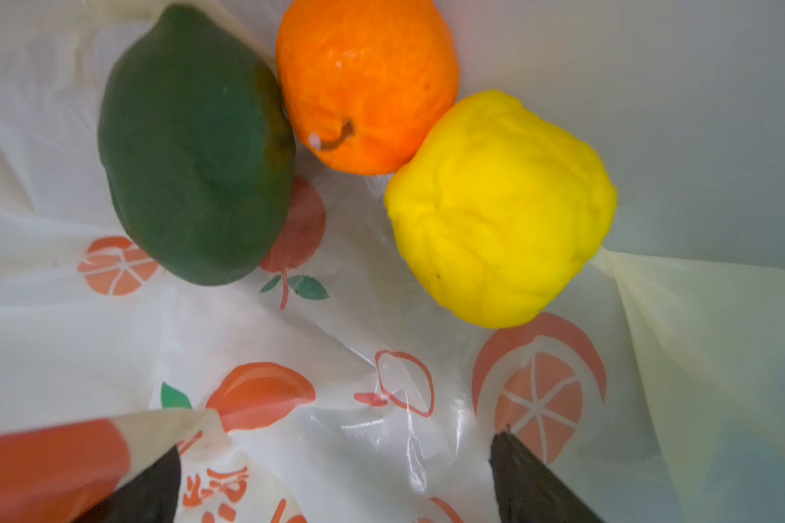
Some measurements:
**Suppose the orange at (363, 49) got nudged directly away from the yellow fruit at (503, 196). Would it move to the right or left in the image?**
left

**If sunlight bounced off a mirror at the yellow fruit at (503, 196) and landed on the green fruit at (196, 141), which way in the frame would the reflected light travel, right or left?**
left

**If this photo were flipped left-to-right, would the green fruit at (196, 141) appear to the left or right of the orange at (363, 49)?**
right

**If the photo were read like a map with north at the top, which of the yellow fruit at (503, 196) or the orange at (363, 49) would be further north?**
the orange

